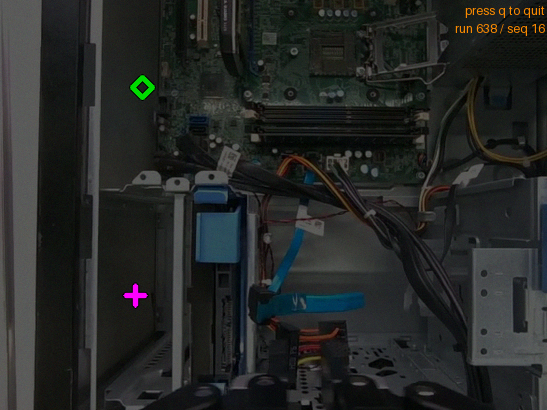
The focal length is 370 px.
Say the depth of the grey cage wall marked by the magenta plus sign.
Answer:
0.291 m
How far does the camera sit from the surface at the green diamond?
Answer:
0.301 m
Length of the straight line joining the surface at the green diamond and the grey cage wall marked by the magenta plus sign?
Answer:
0.166 m
